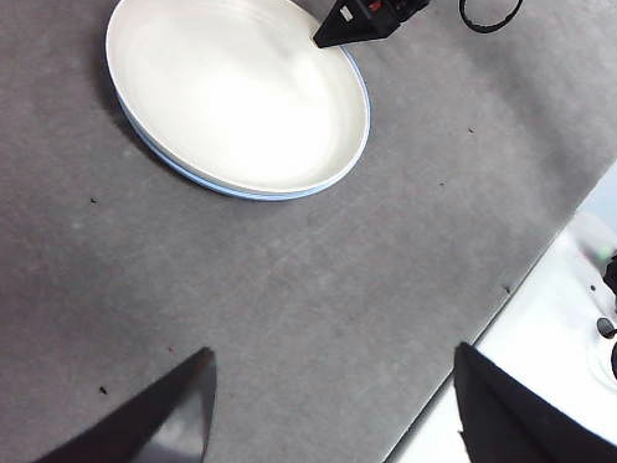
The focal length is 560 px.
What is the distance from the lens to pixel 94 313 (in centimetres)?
34.9

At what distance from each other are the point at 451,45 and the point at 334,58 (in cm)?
16.6

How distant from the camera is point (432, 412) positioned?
15.79 inches

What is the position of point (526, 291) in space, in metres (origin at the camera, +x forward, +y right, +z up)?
(0.479, 0.189, -0.052)

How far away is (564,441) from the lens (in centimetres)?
8.0

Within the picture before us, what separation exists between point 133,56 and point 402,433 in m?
0.332

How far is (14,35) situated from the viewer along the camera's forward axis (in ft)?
1.343

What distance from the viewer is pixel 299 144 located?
45.6 centimetres

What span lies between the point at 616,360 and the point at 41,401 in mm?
440

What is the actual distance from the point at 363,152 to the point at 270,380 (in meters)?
0.214

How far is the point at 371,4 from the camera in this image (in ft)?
1.492

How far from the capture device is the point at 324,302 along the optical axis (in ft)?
1.342

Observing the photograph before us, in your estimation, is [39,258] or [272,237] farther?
[272,237]

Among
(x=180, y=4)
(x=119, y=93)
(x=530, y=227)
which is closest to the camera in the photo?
(x=119, y=93)

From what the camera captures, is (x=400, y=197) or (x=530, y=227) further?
(x=530, y=227)

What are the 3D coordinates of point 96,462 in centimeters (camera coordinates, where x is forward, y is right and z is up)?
(8.0, -2.9, -3.2)

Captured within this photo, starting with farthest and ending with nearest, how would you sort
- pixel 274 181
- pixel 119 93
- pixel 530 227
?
pixel 530 227 → pixel 274 181 → pixel 119 93

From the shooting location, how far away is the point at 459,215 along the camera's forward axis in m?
0.492

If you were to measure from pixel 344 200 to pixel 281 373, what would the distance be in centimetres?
15.1

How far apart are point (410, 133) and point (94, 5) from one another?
28.0cm

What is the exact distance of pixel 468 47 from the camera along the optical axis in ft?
1.961

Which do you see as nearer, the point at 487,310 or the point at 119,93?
the point at 119,93

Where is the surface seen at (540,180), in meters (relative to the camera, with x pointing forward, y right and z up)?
(0.549, 0.230, 0.051)
